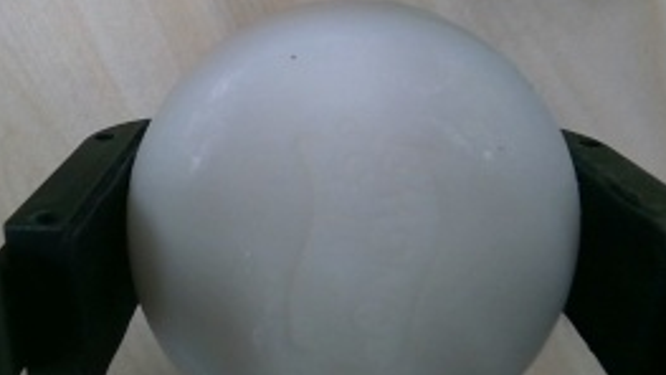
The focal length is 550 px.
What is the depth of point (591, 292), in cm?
7.8
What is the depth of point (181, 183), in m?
0.07
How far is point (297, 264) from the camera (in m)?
0.07
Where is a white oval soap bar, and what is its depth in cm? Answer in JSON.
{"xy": [353, 214], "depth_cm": 6.5}
